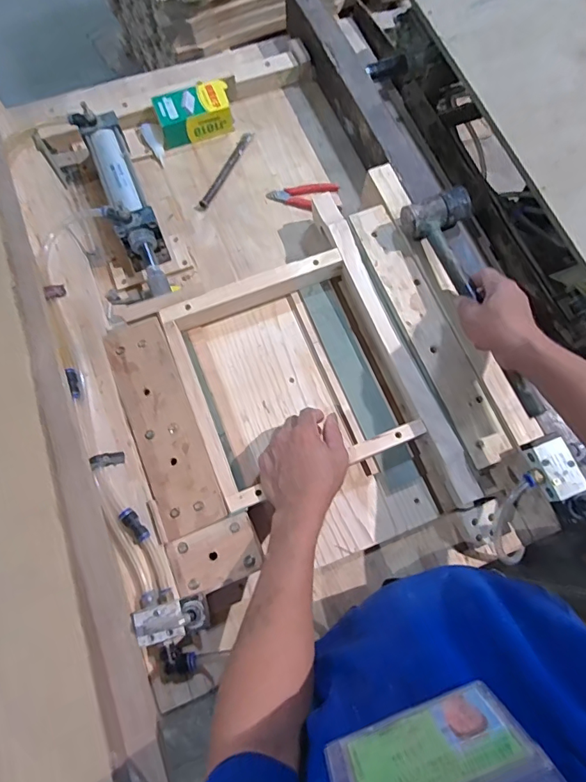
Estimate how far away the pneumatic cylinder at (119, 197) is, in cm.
69.7
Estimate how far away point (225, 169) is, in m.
0.77
